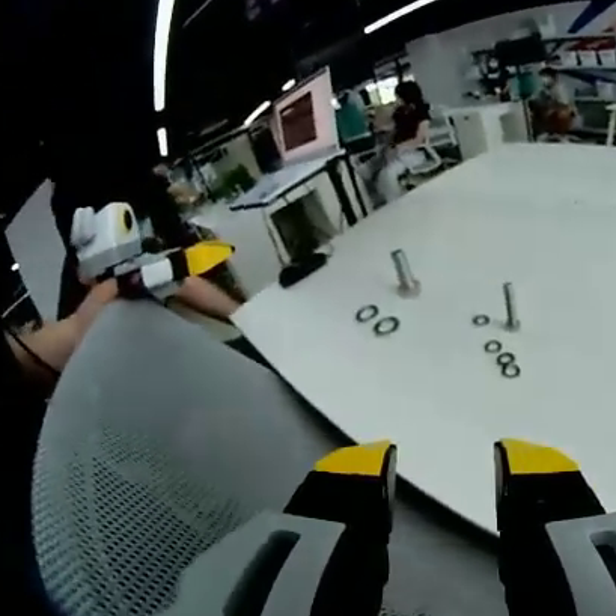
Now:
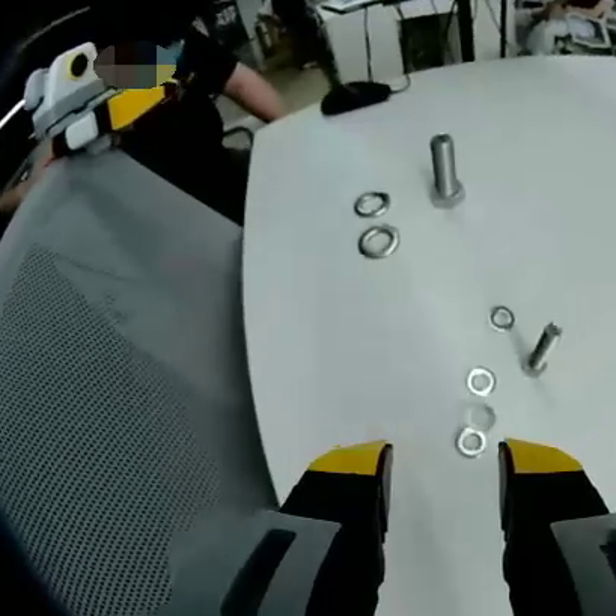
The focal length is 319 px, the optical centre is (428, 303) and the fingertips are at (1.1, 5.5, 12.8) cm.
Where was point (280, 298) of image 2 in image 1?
[340, 382]
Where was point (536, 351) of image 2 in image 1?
[509, 313]
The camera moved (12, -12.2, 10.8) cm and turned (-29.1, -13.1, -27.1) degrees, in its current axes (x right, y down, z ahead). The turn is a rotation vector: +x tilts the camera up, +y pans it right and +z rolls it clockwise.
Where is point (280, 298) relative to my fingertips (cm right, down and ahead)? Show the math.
Match in image 1: (340, 382)
Lens distortion: small
Without the rotation = (340, 382) rotated by (29.1, 13.1, 27.1) degrees = (425, 190)
Parallax in x = 425 − 280 = 145 px
Pixels from centre = 425 − 428 = -3 px
Depth = (focal length × move right − pixels from centre × move ahead) ÷ parallax = (319 × 12 − (-3) × 10.8) ÷ 145 = (3828 − (-32.4)) ÷ 145 = 3860.4 ÷ 145 = 26.6 cm
Right of the camera ≈ -13.4 cm
Down from the camera ≈ -0.5 cm
Offset = (right, down, depth) − fingertips = (-13.4, -0.5, 26.6) − (1.1, 5.5, 12.8) = (-14.5, -6.0, 13.8) cm
Between the fingers? no
